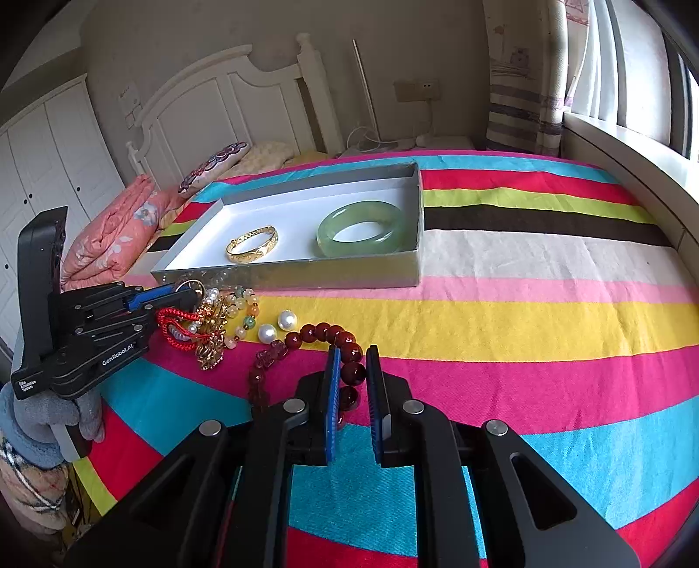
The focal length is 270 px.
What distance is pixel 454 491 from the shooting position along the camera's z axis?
0.043 meters

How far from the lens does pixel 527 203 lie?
22.7 centimetres

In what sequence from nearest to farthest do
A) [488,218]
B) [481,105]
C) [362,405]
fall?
[362,405] < [488,218] < [481,105]

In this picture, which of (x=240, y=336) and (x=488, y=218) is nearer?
(x=240, y=336)

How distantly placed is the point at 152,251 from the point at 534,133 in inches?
36.48

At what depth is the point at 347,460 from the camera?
111mm

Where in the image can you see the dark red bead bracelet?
(326, 334)

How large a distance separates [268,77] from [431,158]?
3.152 feet

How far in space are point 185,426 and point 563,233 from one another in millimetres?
338

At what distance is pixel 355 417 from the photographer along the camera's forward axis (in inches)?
5.02

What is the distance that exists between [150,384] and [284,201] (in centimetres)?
27.0

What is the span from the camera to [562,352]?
0.386 ft

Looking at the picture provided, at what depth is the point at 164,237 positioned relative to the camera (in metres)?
0.410

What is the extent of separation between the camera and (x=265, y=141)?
1051mm

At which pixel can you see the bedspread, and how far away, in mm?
(524, 323), 139 mm

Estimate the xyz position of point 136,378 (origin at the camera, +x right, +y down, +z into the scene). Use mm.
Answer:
(-198, 82, 178)

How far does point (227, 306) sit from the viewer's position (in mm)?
206

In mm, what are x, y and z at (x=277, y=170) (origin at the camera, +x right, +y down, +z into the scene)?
(-146, -232, 478)

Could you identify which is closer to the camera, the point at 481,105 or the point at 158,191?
the point at 481,105
